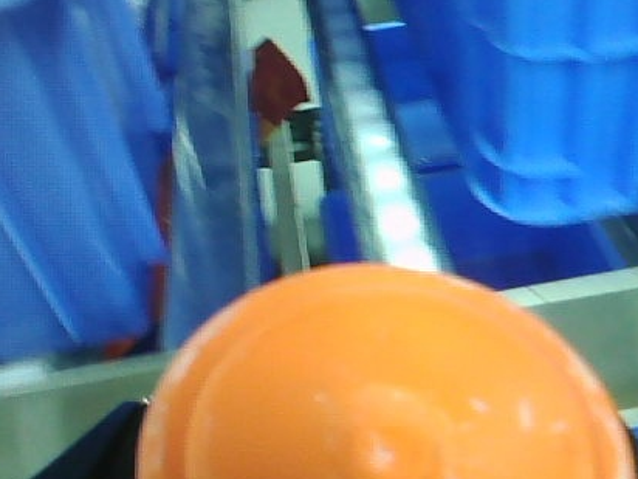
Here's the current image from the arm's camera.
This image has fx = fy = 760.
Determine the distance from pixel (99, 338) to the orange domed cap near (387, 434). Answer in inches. 9.9 inches
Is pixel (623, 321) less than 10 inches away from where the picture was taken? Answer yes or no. No
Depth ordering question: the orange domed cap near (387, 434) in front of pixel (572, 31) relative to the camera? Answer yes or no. Yes
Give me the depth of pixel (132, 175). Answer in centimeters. 30.0 centimeters
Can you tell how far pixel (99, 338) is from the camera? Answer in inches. 12.2 inches
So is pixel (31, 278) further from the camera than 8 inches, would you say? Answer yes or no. Yes
